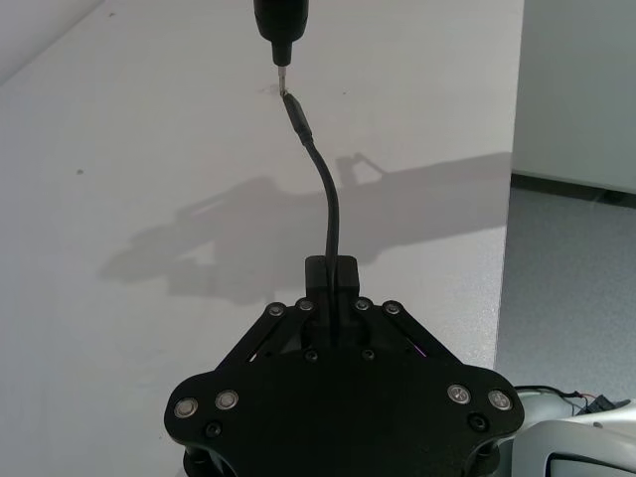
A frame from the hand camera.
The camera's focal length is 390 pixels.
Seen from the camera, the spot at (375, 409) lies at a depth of 104 mm.
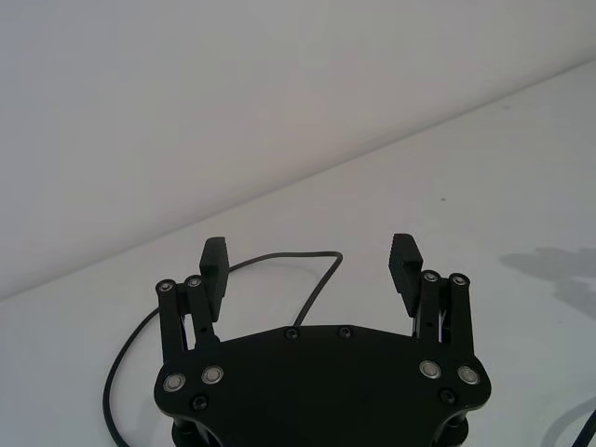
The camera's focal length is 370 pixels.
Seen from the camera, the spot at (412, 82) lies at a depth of 562 mm.
